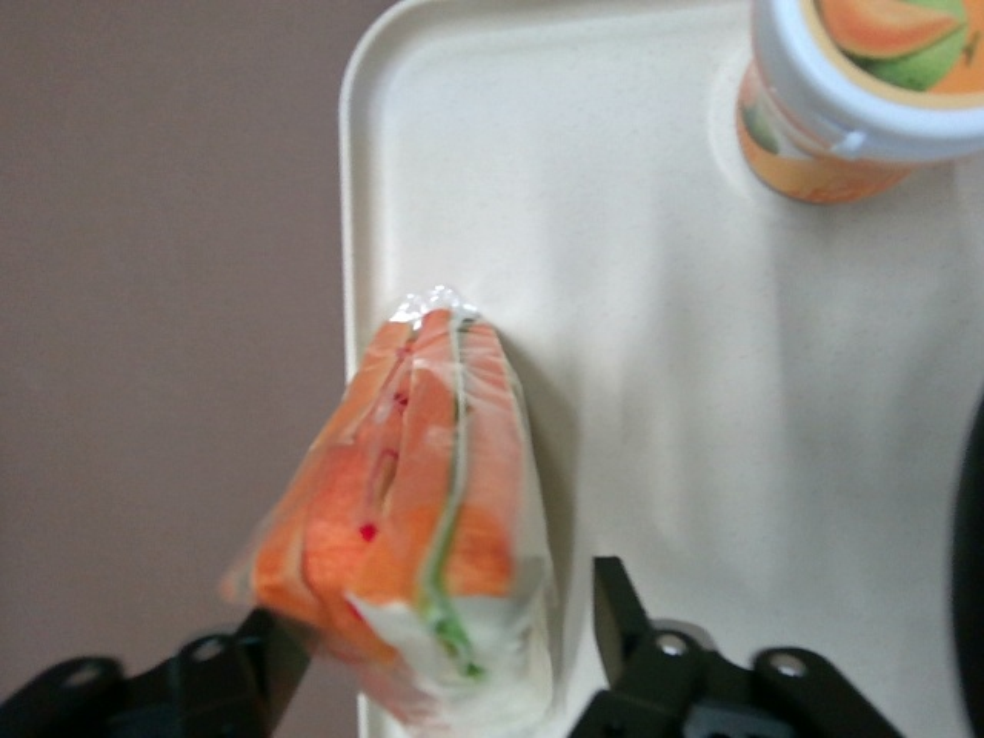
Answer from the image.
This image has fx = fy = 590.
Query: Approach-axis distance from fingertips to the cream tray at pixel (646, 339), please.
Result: 1.3 in
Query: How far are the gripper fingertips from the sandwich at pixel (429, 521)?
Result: 1.9 in
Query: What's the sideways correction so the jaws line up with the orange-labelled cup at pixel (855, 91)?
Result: 2.5 in to the right
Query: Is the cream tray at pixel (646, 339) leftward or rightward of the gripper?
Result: right
